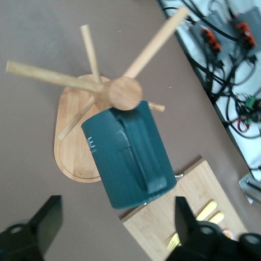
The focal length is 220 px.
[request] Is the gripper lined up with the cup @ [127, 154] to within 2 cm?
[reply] Nope.
